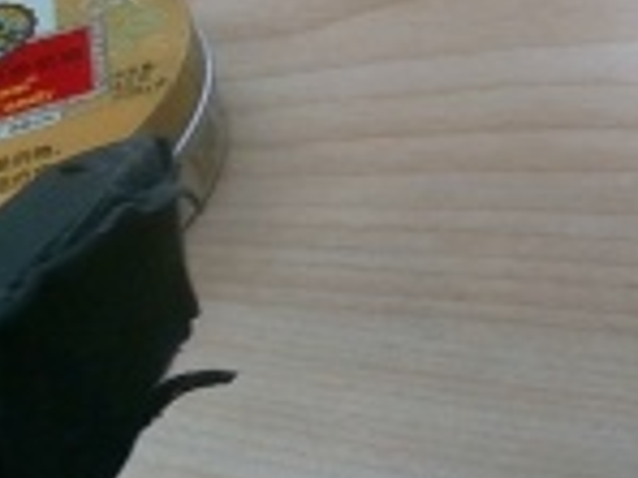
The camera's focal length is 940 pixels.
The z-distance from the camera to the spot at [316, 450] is 135 millimeters.
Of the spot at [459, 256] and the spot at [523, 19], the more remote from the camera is the spot at [523, 19].
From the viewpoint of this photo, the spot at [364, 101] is 175 millimeters away.
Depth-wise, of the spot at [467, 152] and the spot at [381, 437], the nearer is the spot at [381, 437].
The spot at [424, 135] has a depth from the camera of 166 millimeters.
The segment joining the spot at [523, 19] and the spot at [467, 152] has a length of 37 millimeters.
